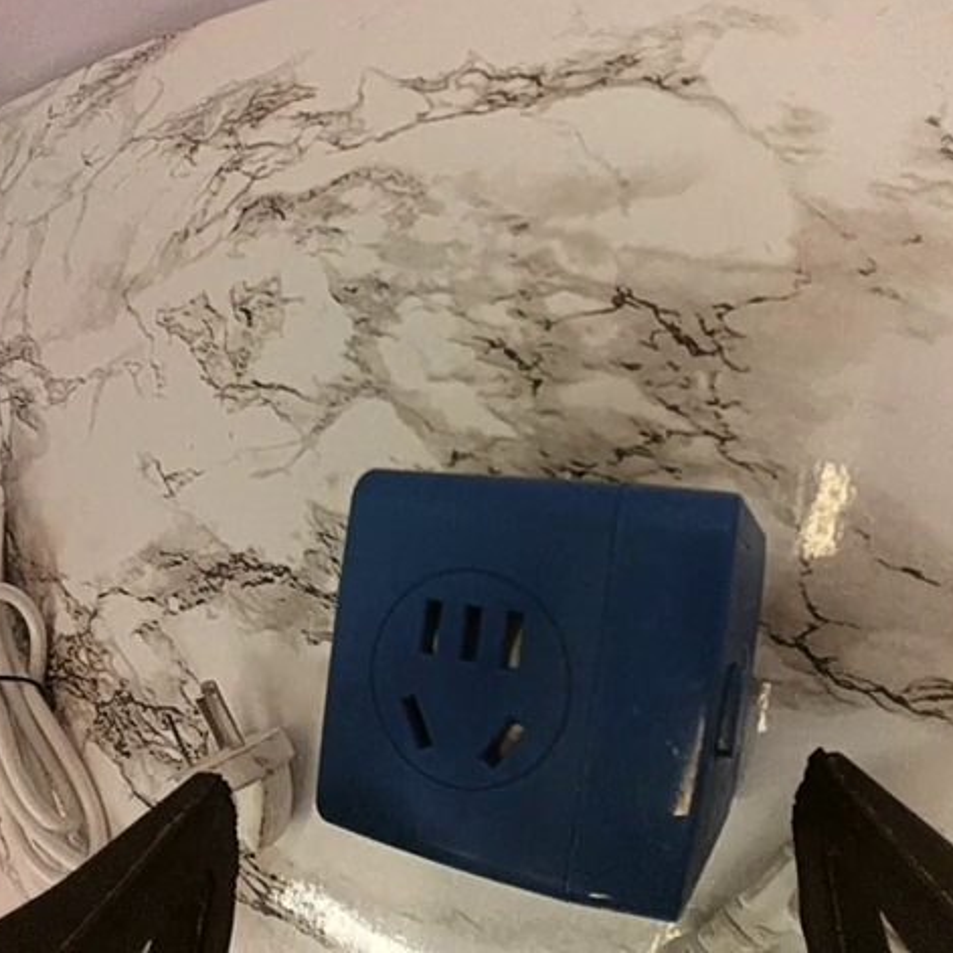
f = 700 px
How far is it from the fingertips to the blue adapter? A rough figure will do. Reply in plain English.
Approximately 3 cm.
